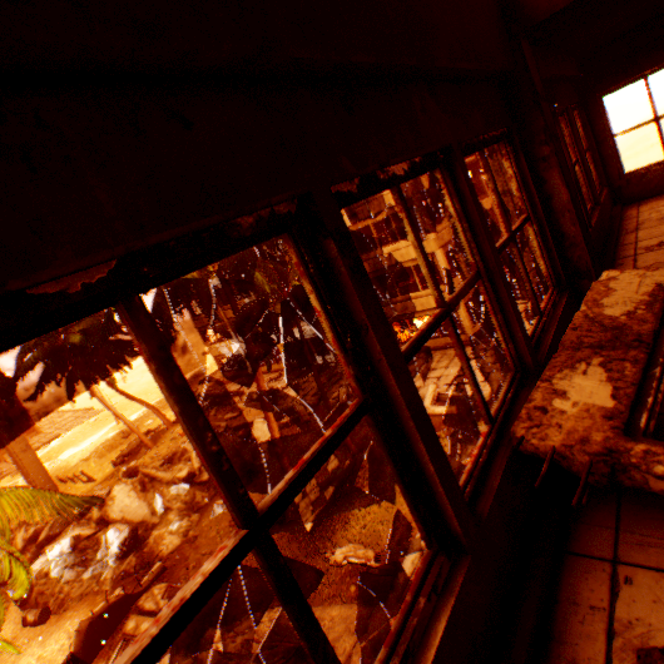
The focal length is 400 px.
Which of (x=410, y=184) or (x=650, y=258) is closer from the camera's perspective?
(x=650, y=258)

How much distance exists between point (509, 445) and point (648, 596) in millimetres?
743

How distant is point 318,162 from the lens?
54.7 inches

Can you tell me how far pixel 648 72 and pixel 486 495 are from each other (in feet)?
26.3

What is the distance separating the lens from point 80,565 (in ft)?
53.3

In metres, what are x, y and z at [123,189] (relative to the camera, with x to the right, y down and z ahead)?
(-0.47, -0.32, 0.87)

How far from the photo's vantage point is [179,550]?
14524 mm

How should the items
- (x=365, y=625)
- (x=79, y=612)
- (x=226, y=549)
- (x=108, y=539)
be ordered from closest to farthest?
1. (x=226, y=549)
2. (x=365, y=625)
3. (x=79, y=612)
4. (x=108, y=539)

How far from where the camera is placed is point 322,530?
13.7 m

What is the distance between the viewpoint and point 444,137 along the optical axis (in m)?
2.25

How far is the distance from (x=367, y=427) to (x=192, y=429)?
18410mm

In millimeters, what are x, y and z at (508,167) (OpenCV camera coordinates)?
(1509, -1425, 3419)

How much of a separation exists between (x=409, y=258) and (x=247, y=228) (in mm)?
21626

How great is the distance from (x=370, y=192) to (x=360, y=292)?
1.87 ft

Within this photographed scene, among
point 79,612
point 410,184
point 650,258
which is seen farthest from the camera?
point 410,184

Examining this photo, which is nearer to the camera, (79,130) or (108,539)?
(79,130)

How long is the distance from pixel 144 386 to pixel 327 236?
2361 inches

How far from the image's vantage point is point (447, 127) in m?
2.32

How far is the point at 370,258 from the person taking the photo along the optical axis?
23556 mm

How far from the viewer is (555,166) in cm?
347

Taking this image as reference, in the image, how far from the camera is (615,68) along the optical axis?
6.55 metres

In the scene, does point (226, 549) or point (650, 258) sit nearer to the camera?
point (226, 549)

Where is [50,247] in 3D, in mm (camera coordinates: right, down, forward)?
(-545, -165, 752)
